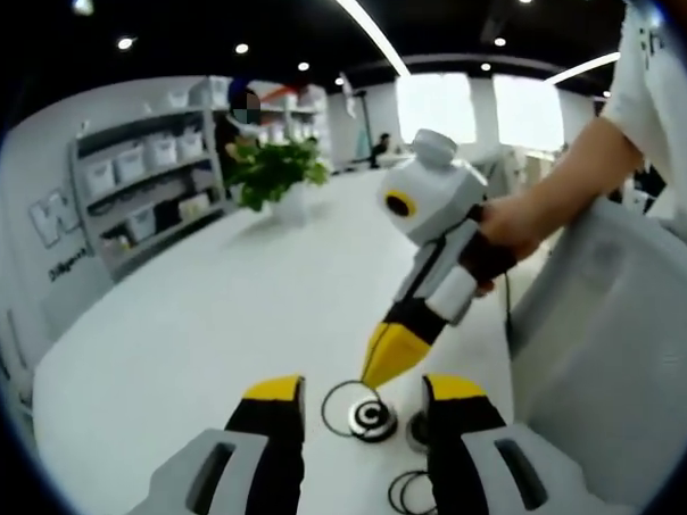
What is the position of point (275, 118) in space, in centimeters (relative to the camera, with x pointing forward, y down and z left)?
(306.5, -204.9, 102.5)

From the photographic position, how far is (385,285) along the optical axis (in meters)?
0.379

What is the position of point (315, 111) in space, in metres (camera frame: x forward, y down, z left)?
(3.716, -2.575, 0.526)

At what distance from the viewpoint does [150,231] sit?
1699 millimetres

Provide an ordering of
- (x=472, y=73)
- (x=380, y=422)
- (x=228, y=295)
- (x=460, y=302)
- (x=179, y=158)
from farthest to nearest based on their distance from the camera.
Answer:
1. (x=472, y=73)
2. (x=179, y=158)
3. (x=228, y=295)
4. (x=380, y=422)
5. (x=460, y=302)

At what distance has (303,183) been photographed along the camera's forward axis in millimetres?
784

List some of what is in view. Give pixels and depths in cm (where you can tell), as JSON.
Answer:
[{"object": "metal wheel", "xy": [373, 417], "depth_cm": 16.8}, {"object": "green plant", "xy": [273, 173], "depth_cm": 71.2}, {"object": "thin black rubber ring", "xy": [342, 403]}]

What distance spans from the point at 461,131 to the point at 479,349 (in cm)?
502.2

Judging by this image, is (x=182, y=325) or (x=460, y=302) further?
(x=182, y=325)

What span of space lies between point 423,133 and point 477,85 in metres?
5.296

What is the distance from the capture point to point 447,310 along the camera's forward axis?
0.435 ft

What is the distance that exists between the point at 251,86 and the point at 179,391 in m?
3.965

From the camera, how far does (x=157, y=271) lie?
677 mm

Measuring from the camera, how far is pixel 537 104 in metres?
2.834

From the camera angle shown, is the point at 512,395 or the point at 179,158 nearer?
the point at 512,395

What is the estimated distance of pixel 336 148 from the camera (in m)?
4.811

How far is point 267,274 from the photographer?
0.492 metres

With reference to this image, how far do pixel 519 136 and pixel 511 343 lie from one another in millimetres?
5151
